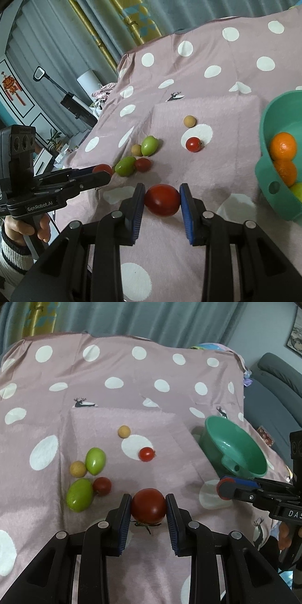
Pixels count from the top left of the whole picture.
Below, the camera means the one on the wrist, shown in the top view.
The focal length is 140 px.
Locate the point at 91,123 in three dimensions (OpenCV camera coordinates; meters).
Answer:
(-0.664, -0.302, 1.478)

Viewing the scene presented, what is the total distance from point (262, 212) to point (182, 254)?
0.10 meters

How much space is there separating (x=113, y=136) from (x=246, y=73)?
1.568 ft

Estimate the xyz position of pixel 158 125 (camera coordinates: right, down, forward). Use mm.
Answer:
(17, -64, 356)

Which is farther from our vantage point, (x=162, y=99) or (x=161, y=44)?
(x=161, y=44)

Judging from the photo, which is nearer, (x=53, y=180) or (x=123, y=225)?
(x=123, y=225)

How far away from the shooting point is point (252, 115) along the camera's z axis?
0.20m

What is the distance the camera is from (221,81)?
1.170ft

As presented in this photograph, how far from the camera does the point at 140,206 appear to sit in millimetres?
97

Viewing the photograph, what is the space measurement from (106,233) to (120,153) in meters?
0.27

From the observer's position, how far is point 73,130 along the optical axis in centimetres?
213.8

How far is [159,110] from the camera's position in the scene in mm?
376

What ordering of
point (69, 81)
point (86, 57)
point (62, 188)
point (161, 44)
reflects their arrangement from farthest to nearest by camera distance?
point (69, 81), point (86, 57), point (161, 44), point (62, 188)

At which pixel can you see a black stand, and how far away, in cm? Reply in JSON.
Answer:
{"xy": [74, 105], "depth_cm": 126.2}

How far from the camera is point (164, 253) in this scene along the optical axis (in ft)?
0.48

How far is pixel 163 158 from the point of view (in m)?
0.28

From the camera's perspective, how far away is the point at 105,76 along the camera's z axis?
1.18m

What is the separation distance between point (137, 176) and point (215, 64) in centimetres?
46.5
